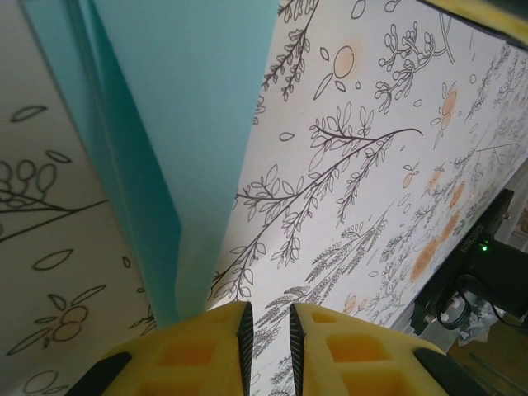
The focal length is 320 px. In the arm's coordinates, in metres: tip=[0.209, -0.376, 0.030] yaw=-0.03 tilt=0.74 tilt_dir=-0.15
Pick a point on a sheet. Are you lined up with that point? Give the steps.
Sheet: pixel (190, 124)
Going straight down, the gripper lands at: (240, 287)
Gap right in the picture ≈ -0.011 m
Gap up in the picture ≈ 0.057 m
Picture right, in the arm's axes = (cos(yaw), sin(yaw)) = (cos(-0.03), sin(-0.03)) = (1.000, -0.030)
Picture up, in the arm's axes = (-sin(yaw), cos(yaw)) = (0.030, 1.000)
Move = gap right · picture right + gap up · picture up = -0.011 · (1.000, -0.030) + 0.057 · (0.030, 1.000) = (-0.009, 0.057) m
Target = tip + move = (0.209, -0.376) + (-0.009, 0.057) = (0.200, -0.319) m
Length of the move = √((-0.009)² + 0.057²) = 0.058 m
Lined up (within 0.02 m)? 0.058 ≥ 0.02, so no
